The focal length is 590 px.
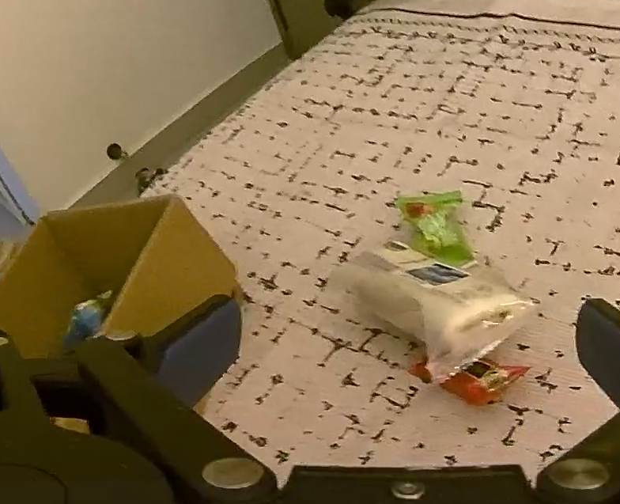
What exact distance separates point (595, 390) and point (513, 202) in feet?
0.57

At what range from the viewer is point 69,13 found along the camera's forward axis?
1.34 meters

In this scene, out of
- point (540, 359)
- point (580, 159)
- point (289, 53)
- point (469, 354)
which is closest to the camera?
point (469, 354)

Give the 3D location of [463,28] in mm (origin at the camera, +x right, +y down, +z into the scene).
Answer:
(166, -246, 602)

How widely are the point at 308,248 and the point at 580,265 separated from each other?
0.20 m

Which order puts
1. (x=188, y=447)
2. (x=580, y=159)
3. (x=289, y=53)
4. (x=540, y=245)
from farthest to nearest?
(x=289, y=53)
(x=580, y=159)
(x=540, y=245)
(x=188, y=447)

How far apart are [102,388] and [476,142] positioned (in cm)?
43.0

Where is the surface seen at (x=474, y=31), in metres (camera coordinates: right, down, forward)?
(0.176, -0.239, 0.593)

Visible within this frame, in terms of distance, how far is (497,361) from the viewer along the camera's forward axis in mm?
319

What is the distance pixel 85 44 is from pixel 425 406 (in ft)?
4.59

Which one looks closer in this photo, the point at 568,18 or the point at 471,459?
the point at 471,459

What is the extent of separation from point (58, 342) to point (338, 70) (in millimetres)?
402

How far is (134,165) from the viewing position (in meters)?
1.57

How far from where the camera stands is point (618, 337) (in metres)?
0.10

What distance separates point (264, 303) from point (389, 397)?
13.3cm

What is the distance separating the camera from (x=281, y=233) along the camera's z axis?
48.1cm

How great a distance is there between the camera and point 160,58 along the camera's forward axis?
5.123ft

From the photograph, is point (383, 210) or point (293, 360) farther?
point (383, 210)

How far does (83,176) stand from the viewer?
1517 mm

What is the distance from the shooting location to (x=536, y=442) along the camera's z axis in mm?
269

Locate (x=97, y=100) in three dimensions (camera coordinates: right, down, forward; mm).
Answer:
(-578, -379, 1474)

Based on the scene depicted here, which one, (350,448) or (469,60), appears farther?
(469,60)

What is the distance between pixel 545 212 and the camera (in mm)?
385
